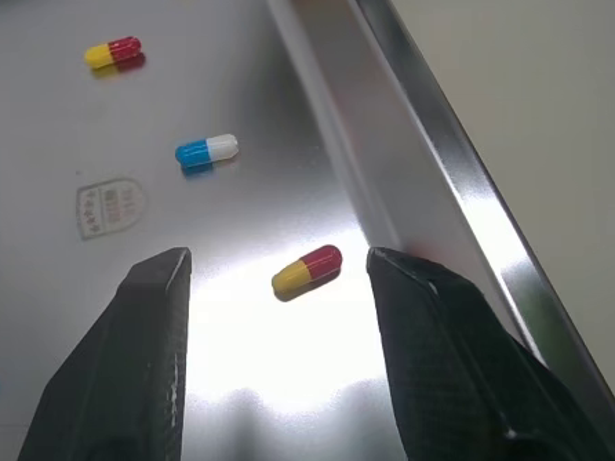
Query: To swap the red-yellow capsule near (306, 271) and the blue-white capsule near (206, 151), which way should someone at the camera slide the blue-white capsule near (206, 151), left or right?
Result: right
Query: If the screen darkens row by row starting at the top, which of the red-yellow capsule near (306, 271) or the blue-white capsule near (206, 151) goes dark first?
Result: the blue-white capsule
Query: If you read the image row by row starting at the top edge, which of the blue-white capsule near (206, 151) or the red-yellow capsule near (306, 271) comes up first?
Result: the blue-white capsule
